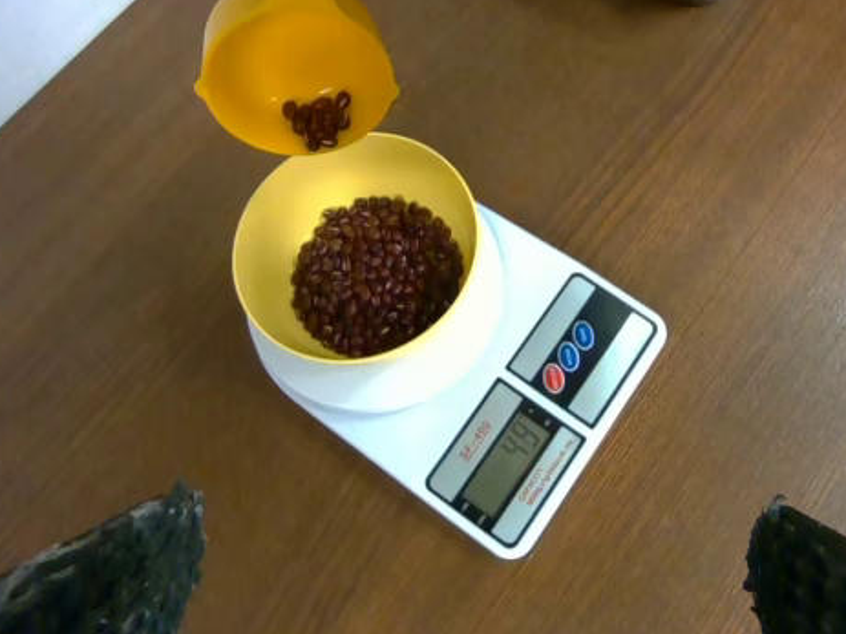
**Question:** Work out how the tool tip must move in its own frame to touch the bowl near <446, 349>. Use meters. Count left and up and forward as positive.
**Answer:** [0.02, -0.07, 0.20]

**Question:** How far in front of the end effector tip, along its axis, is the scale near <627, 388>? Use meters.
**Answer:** 0.20

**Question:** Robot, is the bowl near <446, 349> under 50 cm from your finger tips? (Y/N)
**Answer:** Y

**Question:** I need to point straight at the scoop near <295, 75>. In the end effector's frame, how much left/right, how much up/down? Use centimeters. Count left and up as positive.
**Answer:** [6, 6]

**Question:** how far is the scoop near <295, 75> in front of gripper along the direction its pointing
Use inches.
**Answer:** 6

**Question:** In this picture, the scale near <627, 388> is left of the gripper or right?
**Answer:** right

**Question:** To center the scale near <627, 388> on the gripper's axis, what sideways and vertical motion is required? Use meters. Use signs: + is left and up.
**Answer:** [-0.08, -0.10]

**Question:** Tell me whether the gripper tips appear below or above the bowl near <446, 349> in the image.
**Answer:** below

